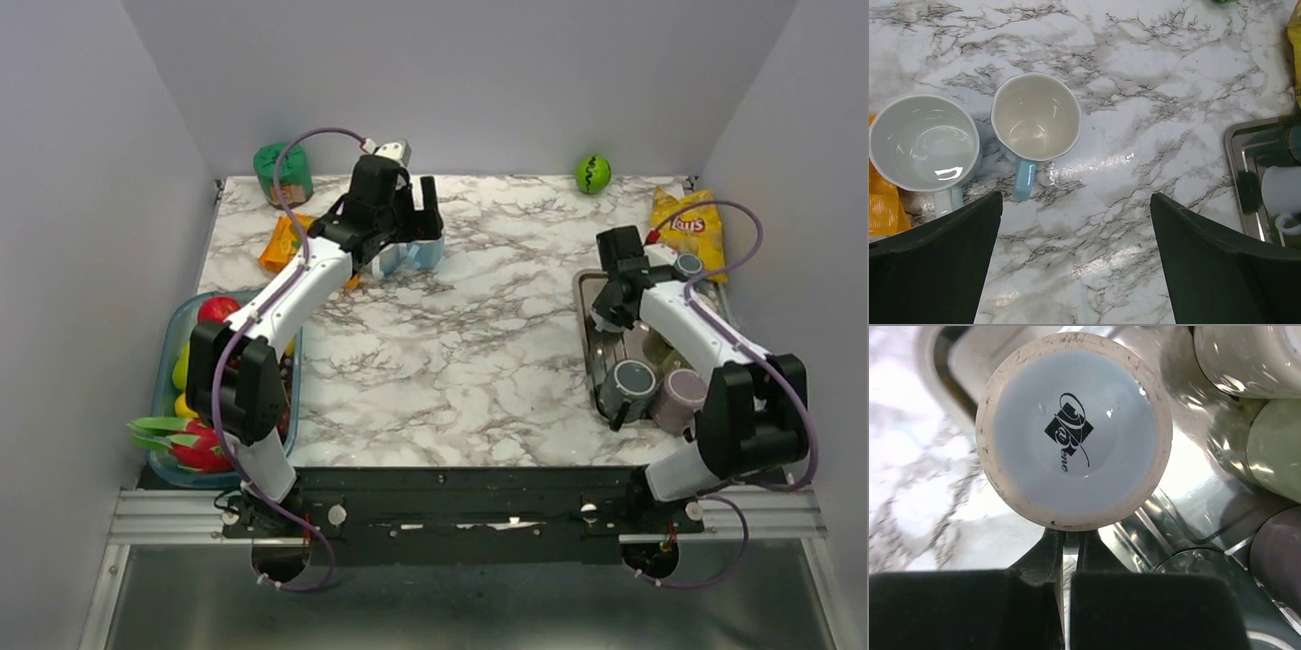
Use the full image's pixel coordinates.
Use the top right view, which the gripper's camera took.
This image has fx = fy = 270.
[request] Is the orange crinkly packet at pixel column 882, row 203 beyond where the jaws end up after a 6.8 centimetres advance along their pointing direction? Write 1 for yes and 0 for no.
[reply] 0
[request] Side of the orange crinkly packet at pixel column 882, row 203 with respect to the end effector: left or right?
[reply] left
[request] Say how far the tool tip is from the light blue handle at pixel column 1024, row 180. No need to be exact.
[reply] 10 centimetres
